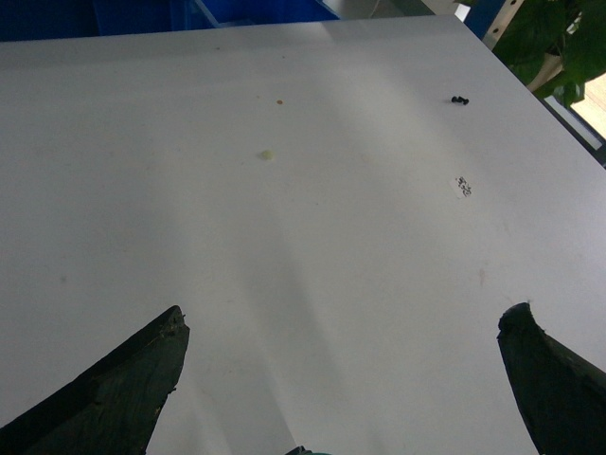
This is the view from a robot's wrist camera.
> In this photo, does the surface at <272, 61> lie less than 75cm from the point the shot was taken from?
yes
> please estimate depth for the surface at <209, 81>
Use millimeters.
309mm
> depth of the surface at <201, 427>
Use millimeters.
179mm
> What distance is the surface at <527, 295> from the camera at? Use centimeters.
25.9cm
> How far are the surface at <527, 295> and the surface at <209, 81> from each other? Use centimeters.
29.0cm
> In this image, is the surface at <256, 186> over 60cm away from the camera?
no
